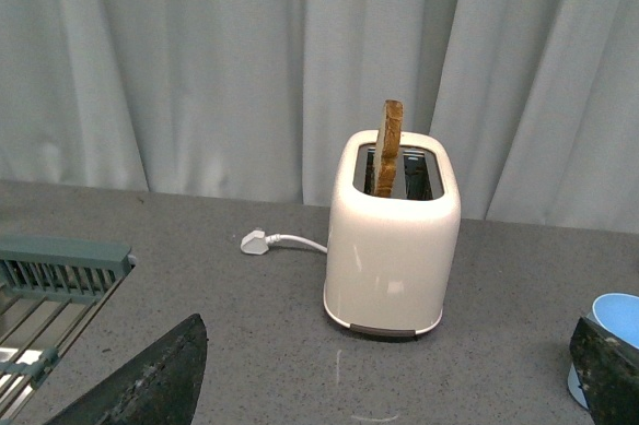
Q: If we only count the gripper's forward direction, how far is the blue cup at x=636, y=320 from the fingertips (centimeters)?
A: Approximately 25.2 centimeters.
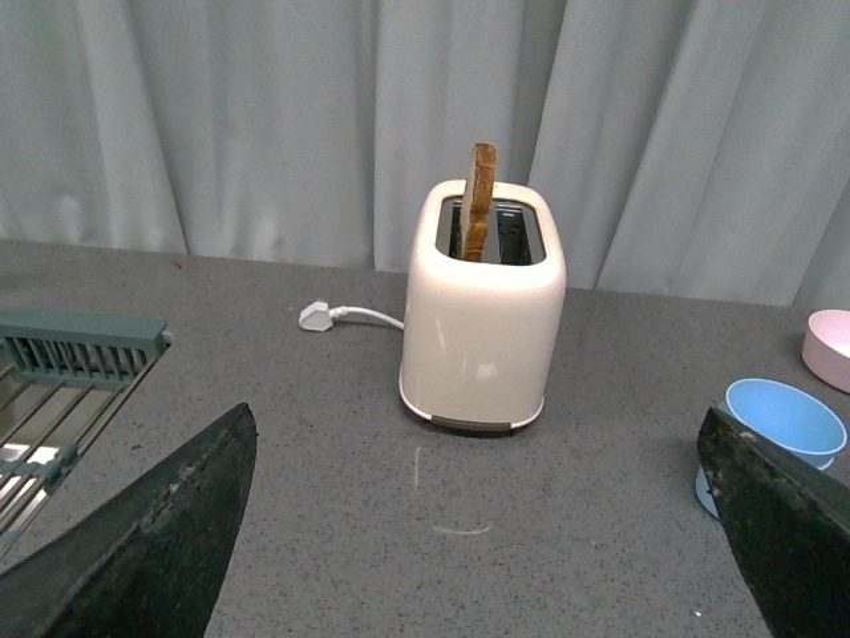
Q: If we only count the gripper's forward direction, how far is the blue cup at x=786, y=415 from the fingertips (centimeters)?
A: Approximately 24.9 centimeters.
